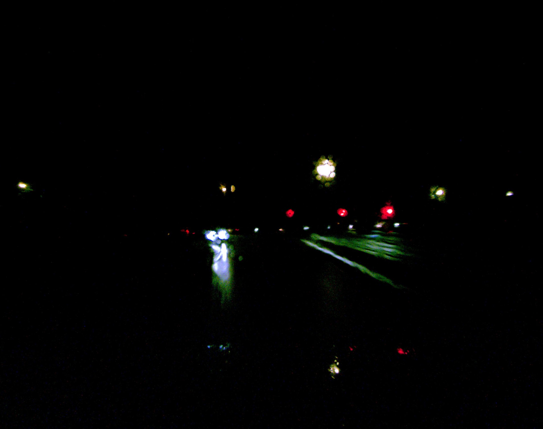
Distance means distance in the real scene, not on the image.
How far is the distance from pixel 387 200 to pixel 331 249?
31.4m

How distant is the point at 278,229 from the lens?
2810 inches

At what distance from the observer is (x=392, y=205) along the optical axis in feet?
123

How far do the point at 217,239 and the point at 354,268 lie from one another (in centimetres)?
1940

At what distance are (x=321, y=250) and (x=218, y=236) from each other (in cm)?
1505

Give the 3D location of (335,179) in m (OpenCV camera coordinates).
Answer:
(4.81, -2.66, 16.73)

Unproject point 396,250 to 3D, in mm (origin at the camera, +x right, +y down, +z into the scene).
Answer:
(3077, 888, 5293)

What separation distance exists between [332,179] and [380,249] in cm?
1138

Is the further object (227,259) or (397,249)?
(227,259)

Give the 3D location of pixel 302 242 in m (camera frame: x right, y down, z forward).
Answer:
(2.64, 2.40, 18.65)

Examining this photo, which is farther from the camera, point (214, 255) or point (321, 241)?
point (321, 241)

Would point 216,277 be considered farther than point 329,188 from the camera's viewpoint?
No

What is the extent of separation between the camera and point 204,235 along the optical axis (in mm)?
25243

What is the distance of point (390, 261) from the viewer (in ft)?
18.5

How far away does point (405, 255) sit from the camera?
4.91 m

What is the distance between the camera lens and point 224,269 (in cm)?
896

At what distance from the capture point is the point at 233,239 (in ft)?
90.5

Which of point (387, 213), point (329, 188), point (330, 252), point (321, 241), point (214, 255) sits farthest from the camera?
point (387, 213)

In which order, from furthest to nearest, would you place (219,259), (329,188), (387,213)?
(387,213) → (329,188) → (219,259)

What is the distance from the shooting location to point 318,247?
44.2 feet

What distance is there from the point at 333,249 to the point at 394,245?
6437 mm

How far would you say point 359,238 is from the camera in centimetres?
764

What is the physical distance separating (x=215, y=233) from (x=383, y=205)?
29.4 metres
